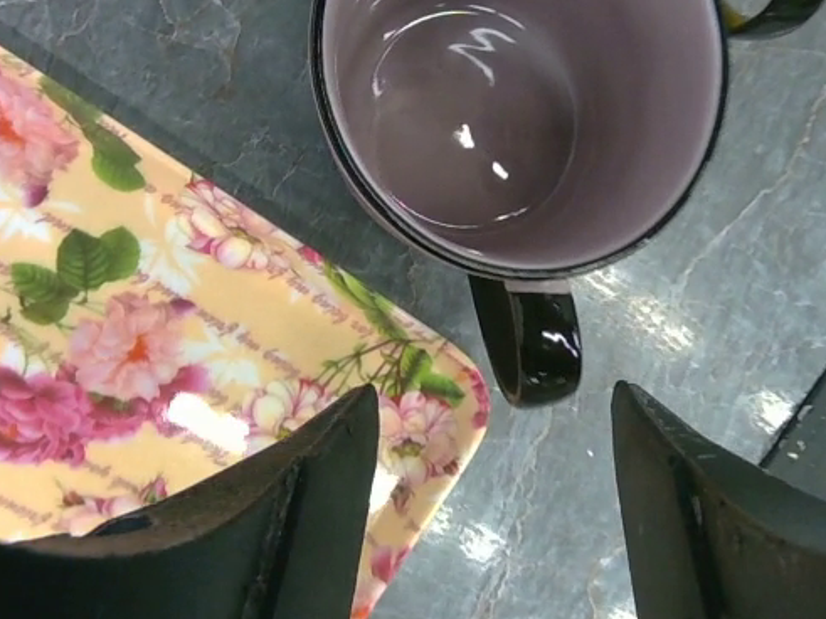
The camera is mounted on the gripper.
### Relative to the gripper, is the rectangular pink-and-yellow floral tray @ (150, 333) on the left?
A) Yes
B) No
A) Yes

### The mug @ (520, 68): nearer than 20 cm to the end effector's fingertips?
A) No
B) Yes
B) Yes

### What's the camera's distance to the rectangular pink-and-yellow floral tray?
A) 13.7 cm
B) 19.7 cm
B) 19.7 cm

